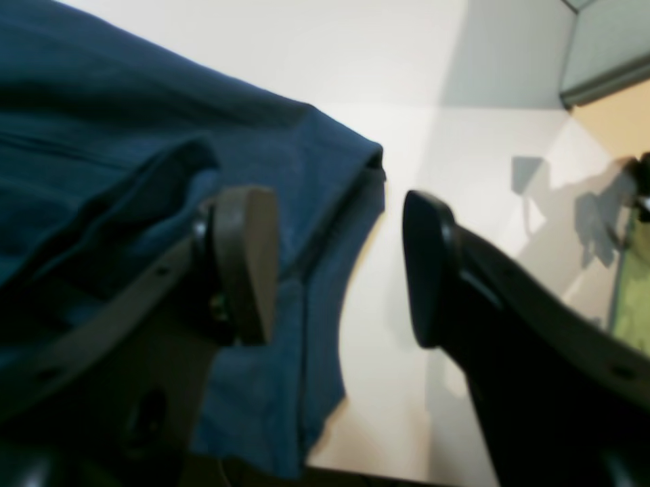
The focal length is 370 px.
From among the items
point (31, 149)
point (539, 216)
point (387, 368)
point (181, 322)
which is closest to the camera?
point (181, 322)

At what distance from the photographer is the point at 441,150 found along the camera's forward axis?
0.290m

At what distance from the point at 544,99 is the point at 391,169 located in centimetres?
19.3

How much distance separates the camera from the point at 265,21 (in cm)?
23.6

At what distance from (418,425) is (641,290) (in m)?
0.314

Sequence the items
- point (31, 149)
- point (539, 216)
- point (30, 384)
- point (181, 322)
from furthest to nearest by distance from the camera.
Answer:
point (539, 216) > point (31, 149) > point (181, 322) > point (30, 384)

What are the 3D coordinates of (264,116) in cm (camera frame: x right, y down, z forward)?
(-3.6, -7.7, 22.6)

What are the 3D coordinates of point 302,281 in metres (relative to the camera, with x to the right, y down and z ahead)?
(-0.014, 0.024, 0.235)

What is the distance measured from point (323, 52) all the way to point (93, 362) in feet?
0.811

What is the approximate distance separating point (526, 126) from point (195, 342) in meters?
0.349

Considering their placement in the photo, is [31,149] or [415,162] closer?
[31,149]

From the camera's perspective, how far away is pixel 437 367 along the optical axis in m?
0.277

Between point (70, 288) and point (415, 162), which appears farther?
point (415, 162)

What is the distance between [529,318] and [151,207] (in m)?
0.191

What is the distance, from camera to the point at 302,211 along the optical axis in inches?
9.19

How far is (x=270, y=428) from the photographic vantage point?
0.733ft

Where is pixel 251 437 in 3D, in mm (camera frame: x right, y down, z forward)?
(-43, 114, 219)

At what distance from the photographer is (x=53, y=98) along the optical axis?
187mm

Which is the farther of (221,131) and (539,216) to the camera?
(539,216)

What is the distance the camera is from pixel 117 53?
19.5 cm

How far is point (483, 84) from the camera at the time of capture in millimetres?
311

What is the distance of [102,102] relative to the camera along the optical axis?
0.194m

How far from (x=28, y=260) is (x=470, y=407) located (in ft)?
0.993
